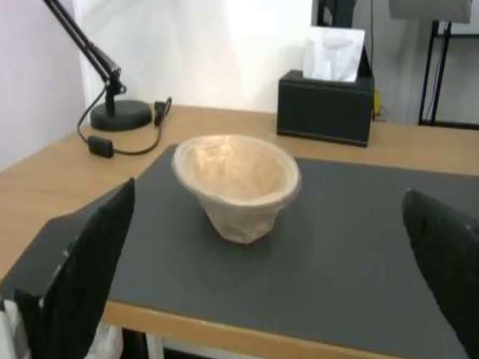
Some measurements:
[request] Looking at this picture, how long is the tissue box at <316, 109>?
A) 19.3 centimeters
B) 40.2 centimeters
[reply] A)
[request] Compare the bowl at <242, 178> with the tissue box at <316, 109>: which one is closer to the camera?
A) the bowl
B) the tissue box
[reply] A)
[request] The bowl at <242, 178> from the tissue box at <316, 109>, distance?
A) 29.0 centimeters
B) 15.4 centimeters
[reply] A)
